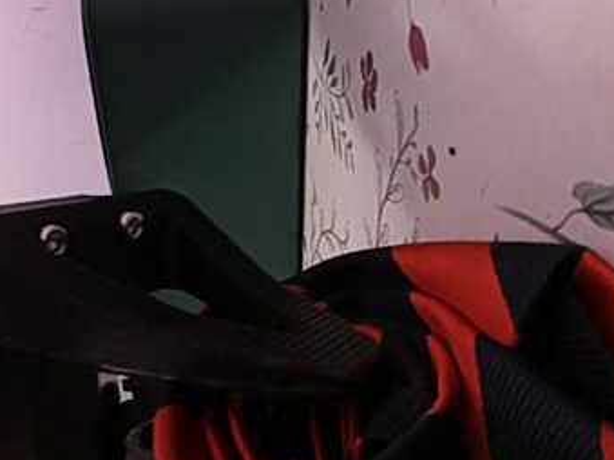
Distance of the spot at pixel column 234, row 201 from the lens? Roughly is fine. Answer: roughly 11 inches
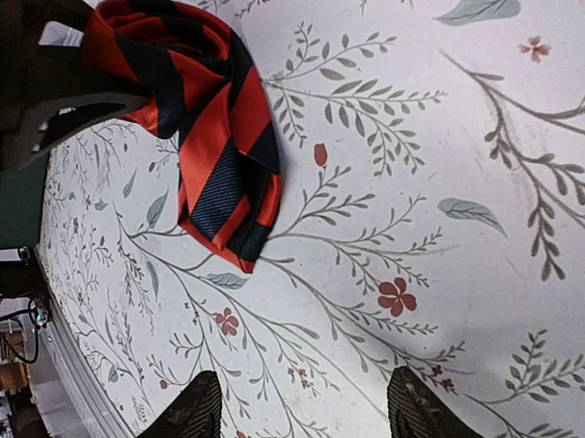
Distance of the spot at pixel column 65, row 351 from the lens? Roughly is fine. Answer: roughly 14 inches
